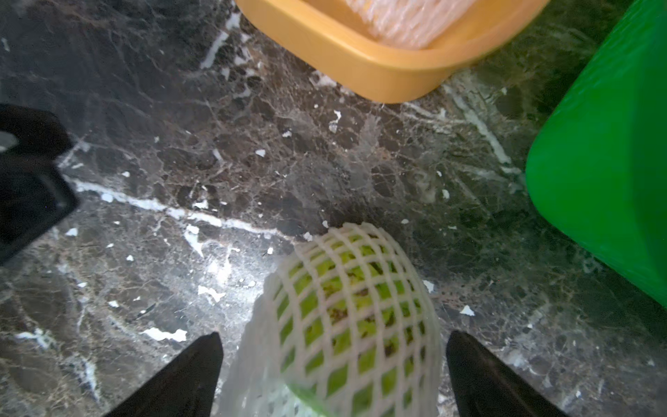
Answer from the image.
What's the depth of the table at 180,161 in this frame? A rough figure will do. Reply in plain English. The table at 180,161 has a depth from the camera of 15 centimetres.
What's the depth of the surface at 64,364 in this frame? A rough figure will do. Reply in plain English. The surface at 64,364 has a depth from the camera of 17 centimetres.
What's the depth of the surface at 429,266 in this frame? A rough figure will do. Reply in plain English. The surface at 429,266 has a depth from the camera of 15 centimetres.
What's the depth of the surface at 148,213 in this frame? A rough figure will do. Reply in plain English. The surface at 148,213 has a depth from the camera of 16 centimetres.
